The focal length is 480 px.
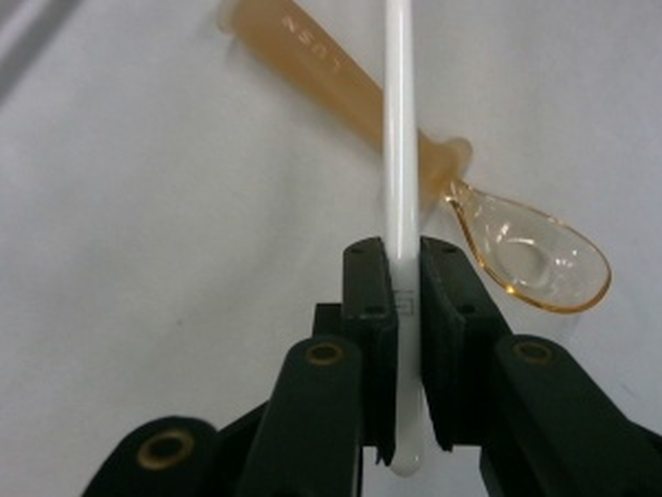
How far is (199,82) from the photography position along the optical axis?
14.3cm

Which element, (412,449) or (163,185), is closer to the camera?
(412,449)

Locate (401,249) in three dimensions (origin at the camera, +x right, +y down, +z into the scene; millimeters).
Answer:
(13, 0, 87)

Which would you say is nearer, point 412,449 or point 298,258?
point 412,449

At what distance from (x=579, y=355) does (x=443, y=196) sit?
0.204ft

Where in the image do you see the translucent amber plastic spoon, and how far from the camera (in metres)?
(511, 245), 0.139 metres

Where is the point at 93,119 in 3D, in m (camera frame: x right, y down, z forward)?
(-0.068, -0.037, 0.140)

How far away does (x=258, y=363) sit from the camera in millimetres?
134

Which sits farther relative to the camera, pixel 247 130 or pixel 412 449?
pixel 247 130

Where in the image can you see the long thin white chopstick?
[399,146]

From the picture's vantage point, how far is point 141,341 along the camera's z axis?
133 mm

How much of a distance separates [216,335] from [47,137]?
0.243ft

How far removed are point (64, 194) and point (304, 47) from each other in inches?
3.08

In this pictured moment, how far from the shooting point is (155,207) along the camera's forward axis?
138mm

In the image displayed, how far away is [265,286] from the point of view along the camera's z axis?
13.6 cm

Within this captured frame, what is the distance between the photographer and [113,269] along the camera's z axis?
135 millimetres

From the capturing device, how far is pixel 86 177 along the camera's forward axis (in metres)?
0.14

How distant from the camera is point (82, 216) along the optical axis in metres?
0.14

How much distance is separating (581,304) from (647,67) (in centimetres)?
8.3
